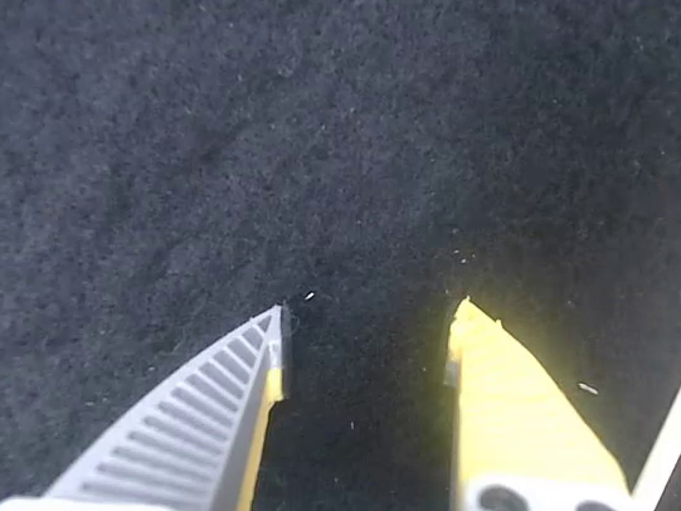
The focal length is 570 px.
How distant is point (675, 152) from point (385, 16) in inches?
2.87

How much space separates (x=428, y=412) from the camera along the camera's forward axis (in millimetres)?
129

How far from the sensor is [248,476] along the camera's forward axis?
0.308 feet

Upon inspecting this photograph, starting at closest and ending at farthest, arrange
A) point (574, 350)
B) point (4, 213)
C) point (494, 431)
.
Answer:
1. point (494, 431)
2. point (4, 213)
3. point (574, 350)

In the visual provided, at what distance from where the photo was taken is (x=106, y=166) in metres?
0.113

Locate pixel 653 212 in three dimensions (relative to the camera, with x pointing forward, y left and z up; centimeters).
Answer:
(13.0, -7.2, 1.0)

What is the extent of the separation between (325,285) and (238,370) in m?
0.028

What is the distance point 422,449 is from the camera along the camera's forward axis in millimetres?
128

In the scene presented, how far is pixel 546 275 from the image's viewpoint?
0.129 m

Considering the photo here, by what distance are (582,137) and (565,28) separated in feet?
0.078

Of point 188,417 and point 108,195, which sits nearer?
point 188,417

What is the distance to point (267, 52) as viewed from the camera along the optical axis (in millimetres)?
114

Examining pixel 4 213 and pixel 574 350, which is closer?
pixel 4 213

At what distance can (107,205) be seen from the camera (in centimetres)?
11.4

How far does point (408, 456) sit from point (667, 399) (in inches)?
2.55

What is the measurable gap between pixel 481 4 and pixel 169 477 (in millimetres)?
106

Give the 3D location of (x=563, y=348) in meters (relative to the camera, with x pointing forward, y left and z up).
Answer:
(0.132, -0.051, -0.021)

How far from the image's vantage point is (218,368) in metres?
0.103

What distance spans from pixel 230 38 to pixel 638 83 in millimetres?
89

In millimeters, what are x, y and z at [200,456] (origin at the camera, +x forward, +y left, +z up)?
(85, 20, -29)

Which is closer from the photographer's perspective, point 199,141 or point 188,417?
point 188,417

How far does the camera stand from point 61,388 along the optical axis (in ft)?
0.386

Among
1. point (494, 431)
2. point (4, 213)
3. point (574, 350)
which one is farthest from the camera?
point (574, 350)
